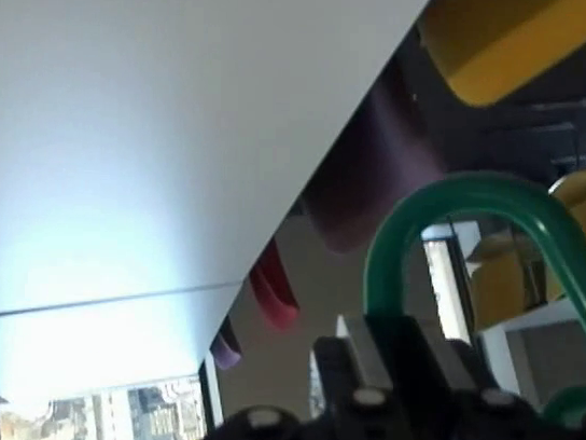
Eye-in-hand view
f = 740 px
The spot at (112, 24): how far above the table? 0.0 cm
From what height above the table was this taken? 37.2 cm
